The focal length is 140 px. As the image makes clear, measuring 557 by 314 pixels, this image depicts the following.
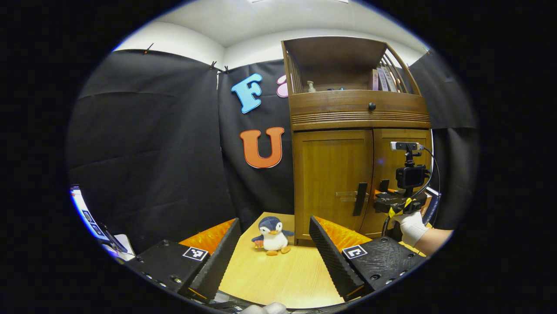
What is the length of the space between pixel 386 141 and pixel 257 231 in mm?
789

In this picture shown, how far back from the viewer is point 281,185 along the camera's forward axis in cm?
91.9

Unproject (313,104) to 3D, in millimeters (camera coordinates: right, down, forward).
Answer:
(124, -206, 420)

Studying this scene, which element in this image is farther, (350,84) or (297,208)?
(350,84)

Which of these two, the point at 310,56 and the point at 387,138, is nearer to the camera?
the point at 387,138

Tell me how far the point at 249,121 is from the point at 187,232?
0.920 metres

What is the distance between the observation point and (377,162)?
37.3 centimetres

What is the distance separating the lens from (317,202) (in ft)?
1.546

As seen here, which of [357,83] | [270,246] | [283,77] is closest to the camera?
[270,246]

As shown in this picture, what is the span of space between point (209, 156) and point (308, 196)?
2.134ft

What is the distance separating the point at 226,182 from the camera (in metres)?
0.898

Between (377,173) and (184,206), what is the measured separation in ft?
3.047

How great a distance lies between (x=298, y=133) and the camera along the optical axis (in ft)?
1.477

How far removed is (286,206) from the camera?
93.6 cm

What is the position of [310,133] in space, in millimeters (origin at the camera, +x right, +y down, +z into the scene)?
(108, -92, 437)

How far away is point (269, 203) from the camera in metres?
0.959

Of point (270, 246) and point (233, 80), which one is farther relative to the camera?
point (233, 80)

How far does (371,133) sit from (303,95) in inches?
10.62

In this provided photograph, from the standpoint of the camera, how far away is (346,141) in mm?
403

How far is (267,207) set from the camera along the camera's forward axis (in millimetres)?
967

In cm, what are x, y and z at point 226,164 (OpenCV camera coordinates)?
(-36.2, 4.9, 95.5)

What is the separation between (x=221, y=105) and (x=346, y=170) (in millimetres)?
926

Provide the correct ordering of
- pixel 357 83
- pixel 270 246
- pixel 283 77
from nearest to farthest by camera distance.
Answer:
pixel 270 246 → pixel 357 83 → pixel 283 77
